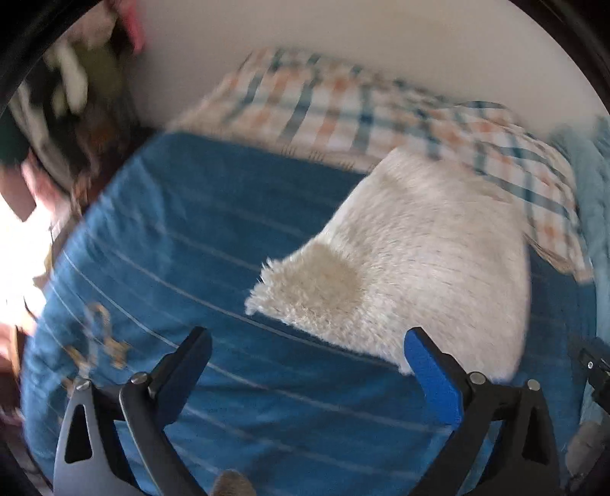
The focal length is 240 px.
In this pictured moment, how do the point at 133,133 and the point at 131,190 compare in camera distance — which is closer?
the point at 131,190

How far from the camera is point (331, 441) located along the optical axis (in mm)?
181

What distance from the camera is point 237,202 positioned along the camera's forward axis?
31.8cm

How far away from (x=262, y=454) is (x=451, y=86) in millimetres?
941

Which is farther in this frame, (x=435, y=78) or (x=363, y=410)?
(x=435, y=78)

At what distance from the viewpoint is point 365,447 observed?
176 millimetres

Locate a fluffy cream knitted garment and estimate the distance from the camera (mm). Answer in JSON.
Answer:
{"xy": [419, 263], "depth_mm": 212}

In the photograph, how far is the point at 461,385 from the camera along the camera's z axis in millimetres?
63

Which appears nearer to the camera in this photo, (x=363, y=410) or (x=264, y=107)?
(x=363, y=410)

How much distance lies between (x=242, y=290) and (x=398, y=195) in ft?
0.69

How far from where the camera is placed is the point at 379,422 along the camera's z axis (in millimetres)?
189

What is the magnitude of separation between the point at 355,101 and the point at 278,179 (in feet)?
1.04

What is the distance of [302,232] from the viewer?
0.30 m

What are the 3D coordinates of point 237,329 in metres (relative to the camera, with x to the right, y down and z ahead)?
(-0.074, 0.077, 0.238)

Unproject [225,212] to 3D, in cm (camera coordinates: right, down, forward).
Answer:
(-11.3, -6.5, 30.8)

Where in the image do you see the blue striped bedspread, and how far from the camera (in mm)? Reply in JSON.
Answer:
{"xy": [198, 244], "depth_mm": 283}

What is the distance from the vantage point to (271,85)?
0.47 meters

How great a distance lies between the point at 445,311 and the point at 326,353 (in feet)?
0.41

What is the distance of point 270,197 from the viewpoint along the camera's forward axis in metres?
0.33
